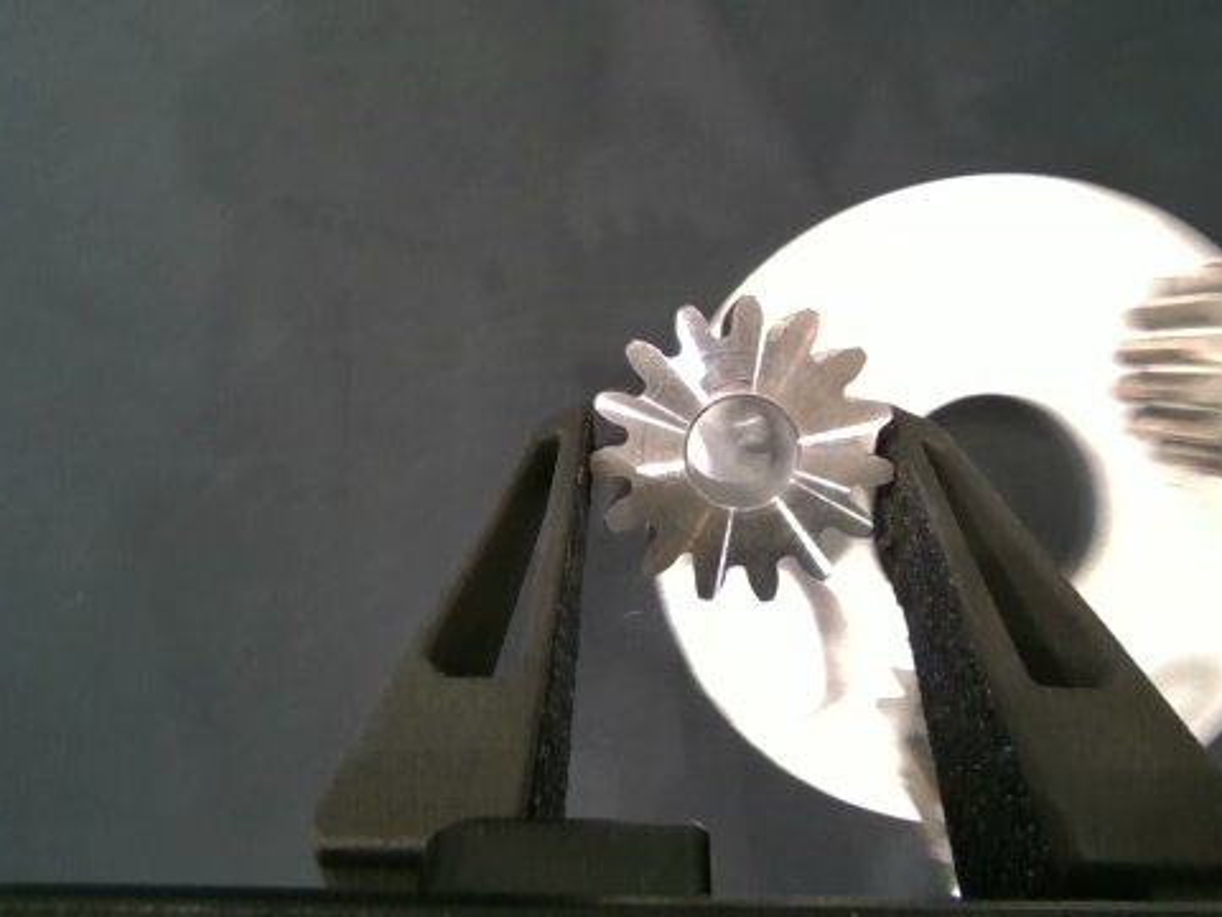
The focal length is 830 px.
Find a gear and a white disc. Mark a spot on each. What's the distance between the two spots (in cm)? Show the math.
Gear: pixel (747, 457), depth ≈ 11.3 cm
White disc: pixel (978, 276), depth ≈ 16.5 cm
Offset across the image ≈ 6.3 cm
Depth offset = 16.5 − 11.3 = 5.2 cm
Distance = √(offset across the image² + depth offset²) = √(6.3² + 5.2²) = 8.2 cm
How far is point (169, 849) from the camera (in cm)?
19.1
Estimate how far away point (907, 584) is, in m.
0.107
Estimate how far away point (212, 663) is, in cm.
18.6
